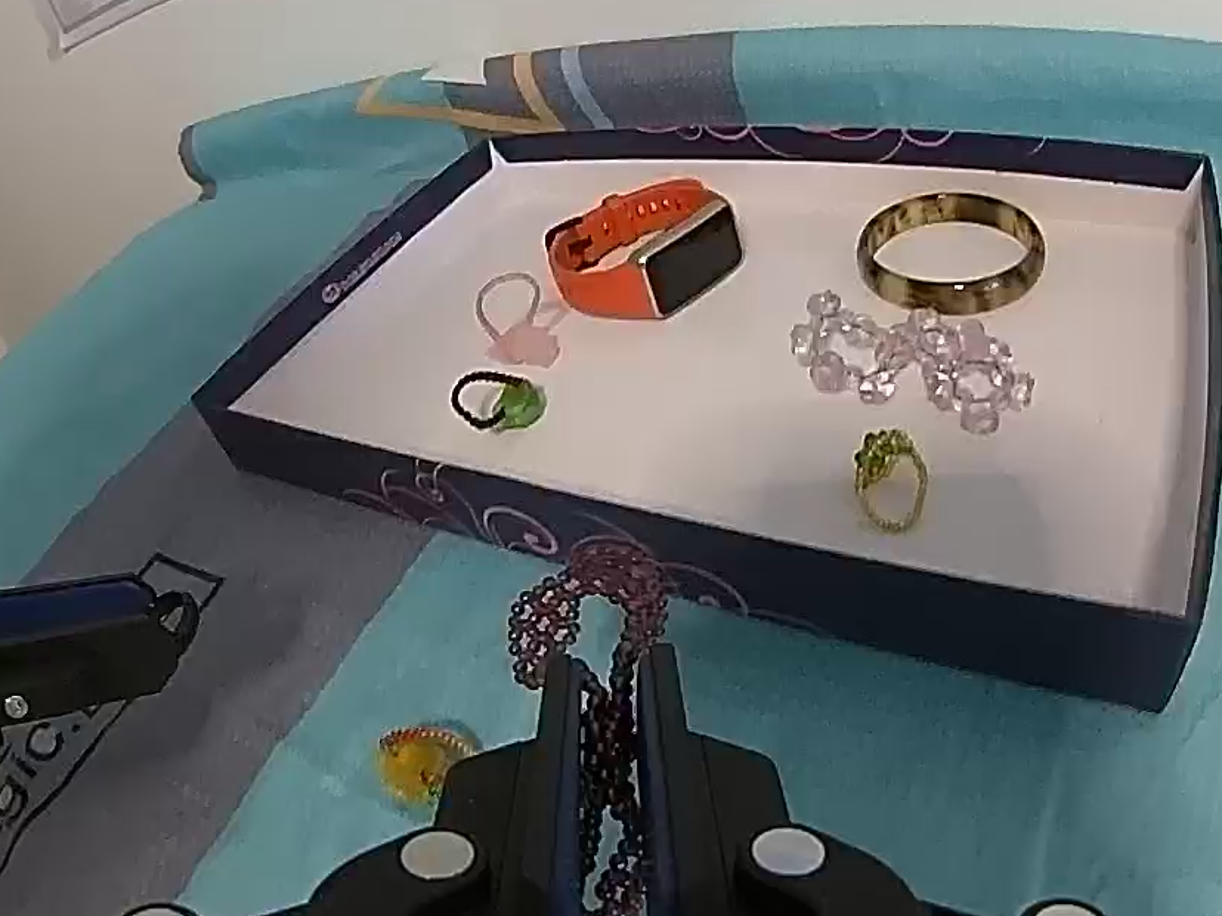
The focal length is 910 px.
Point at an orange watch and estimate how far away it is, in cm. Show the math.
Position in the image: (680, 234)
Endpoints: (554, 279), (738, 229)
Span in pixels = sqrt((738 - 554)^2 + (279 - 229)^2) = 191 px
Actual span ≈ 6.4 cm
Distance = focal length * actual span / span in pixels = 910 * 6.4 / 191 = 30.5 cm
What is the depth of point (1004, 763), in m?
0.156
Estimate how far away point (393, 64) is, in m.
0.491
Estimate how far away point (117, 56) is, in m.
0.612
